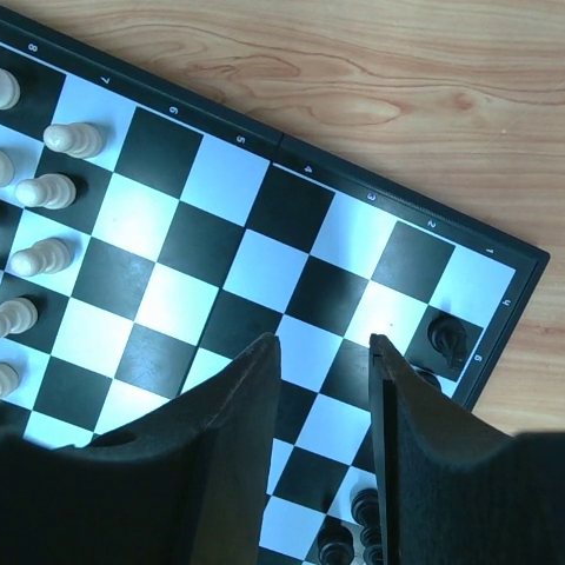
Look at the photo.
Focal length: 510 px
Compute the distance along the gripper's forward axis from the finger tips to the board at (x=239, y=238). Answer in centimeters. Round it. Leave out the unit. -> 9
distance left right from fingers to the board, in centimeters? Round it. Leave out the unit. Count right as positive. -> -4
